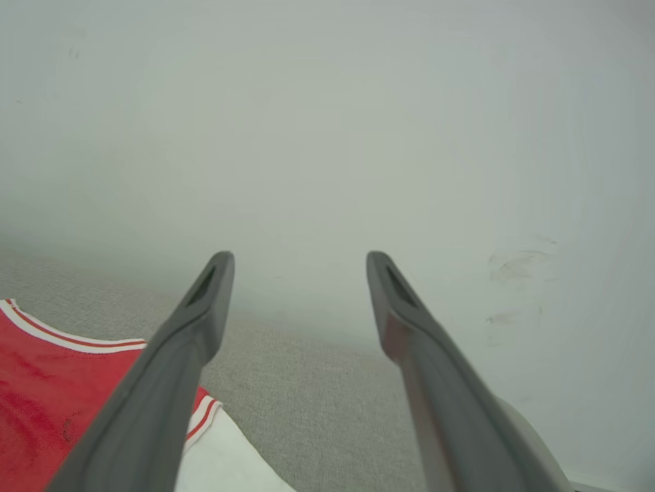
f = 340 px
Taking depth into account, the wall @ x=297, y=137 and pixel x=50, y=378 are 0.406 m apart.
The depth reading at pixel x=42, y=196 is 0.534 m.
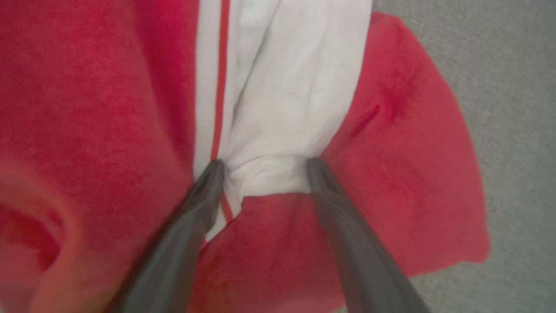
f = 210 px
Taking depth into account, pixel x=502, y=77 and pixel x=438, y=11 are 0.049 m apart.
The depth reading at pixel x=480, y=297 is 0.109 m.
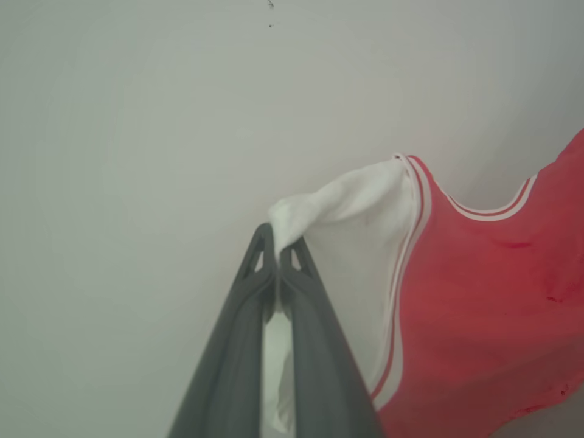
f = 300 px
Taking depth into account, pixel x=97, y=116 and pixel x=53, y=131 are 0.036 m apart.
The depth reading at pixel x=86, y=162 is 0.247 m.
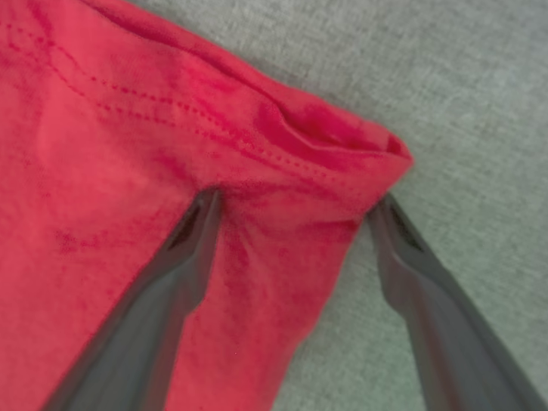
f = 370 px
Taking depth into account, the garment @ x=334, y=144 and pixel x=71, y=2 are 0.081 m apart.
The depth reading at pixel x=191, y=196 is 0.109 m.
